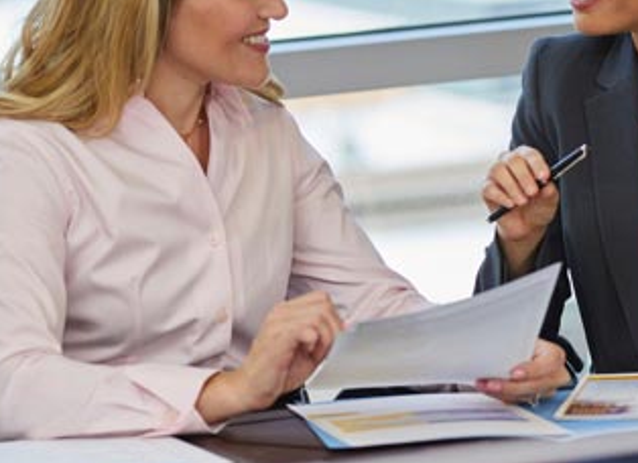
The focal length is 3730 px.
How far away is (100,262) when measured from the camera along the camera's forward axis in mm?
4281

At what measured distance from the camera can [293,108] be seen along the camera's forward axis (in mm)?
5871

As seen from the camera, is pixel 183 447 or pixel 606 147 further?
pixel 606 147

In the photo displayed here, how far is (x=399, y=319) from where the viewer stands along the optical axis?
3.67 metres

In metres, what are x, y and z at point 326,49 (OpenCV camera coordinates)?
(0.01, -0.28, 5.83)

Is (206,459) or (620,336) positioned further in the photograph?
(620,336)

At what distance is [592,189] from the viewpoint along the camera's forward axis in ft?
15.1

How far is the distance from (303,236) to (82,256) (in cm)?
51

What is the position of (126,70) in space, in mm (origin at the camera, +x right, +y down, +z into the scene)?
(-226, -190, 4403)

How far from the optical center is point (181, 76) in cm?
450

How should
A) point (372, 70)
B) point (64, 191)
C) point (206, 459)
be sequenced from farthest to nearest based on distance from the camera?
point (372, 70) → point (64, 191) → point (206, 459)

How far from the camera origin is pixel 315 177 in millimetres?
4739

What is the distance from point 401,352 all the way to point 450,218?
7.85 ft

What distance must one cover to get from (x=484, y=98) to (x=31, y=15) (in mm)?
1765

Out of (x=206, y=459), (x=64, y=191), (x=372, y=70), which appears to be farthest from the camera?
(x=372, y=70)

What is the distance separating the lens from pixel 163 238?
14.3 feet

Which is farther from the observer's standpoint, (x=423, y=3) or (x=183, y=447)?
(x=423, y=3)

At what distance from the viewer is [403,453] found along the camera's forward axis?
3.42 m

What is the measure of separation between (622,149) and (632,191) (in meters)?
0.06

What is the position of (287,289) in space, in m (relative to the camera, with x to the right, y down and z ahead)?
(-0.04, 0.07, 4.68)

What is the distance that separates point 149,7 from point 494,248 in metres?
0.54

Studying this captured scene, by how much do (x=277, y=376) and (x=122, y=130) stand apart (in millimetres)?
649
